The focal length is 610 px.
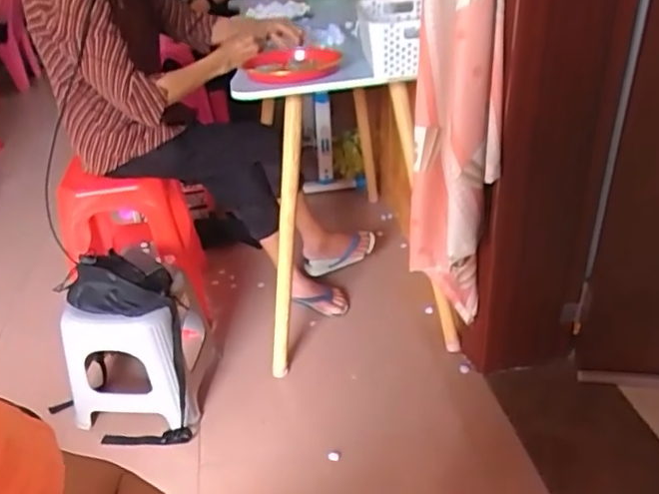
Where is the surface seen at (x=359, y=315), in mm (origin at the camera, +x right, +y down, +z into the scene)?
(88, 203, 1793)

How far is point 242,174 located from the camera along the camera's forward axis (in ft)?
5.170

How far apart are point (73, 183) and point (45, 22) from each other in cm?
38.8

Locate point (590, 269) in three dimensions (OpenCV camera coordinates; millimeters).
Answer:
(617, 56, 1491)

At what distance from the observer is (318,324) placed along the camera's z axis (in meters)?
1.724

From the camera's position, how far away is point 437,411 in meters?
1.484

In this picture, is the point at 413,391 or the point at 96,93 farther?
the point at 413,391

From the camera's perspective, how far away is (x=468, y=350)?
5.445ft

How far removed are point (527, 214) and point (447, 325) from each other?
0.406 m

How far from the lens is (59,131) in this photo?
4.715 feet

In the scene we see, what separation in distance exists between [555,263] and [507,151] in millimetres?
355

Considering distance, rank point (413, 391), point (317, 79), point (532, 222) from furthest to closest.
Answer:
point (413, 391) → point (532, 222) → point (317, 79)

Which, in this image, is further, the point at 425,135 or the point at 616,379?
the point at 616,379

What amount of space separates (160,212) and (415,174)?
2.202 ft

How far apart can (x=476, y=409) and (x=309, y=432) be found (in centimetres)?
40.5

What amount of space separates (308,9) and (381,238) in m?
0.814

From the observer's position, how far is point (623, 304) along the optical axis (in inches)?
58.83

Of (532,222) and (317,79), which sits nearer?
(317,79)

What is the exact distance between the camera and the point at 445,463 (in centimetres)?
135.3

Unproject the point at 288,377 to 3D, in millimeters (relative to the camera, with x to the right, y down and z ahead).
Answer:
(-110, 347, 1599)

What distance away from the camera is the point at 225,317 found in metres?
1.853

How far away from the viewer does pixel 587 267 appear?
4.869 feet

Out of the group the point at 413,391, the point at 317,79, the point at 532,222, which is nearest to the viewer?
the point at 317,79
